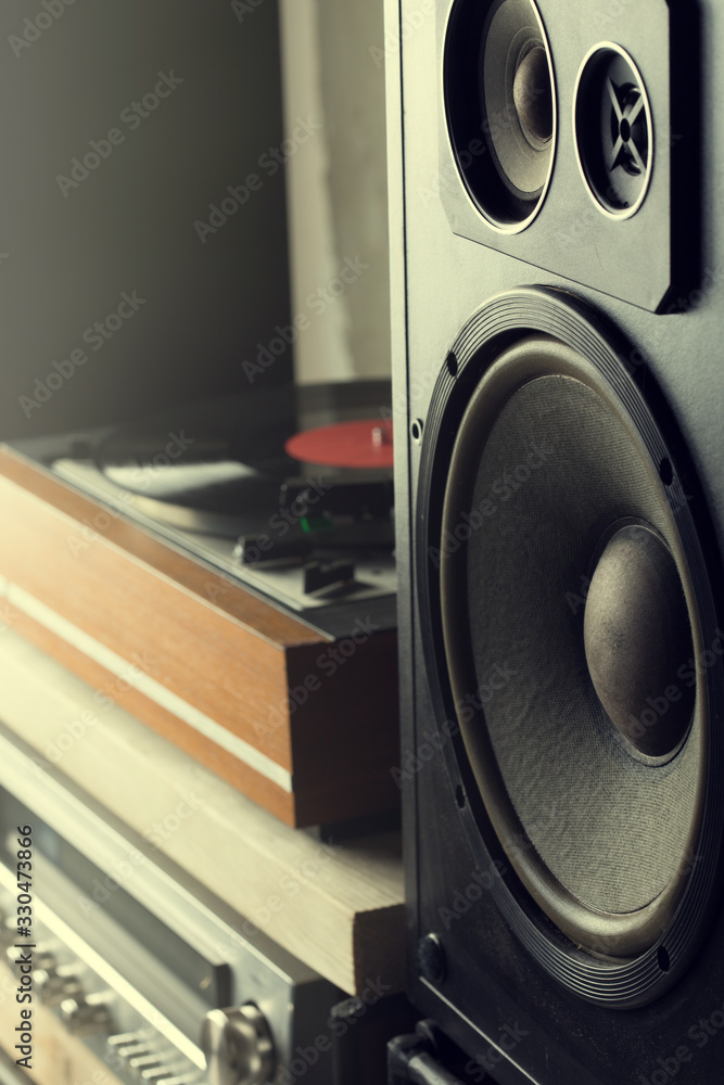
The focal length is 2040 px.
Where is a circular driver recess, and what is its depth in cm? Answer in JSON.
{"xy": [612, 131], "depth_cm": 93.0}
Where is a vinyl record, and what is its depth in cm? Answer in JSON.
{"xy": [232, 452], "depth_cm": 161.7}
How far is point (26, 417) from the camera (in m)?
2.14
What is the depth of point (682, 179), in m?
0.90
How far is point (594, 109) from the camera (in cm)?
93.6
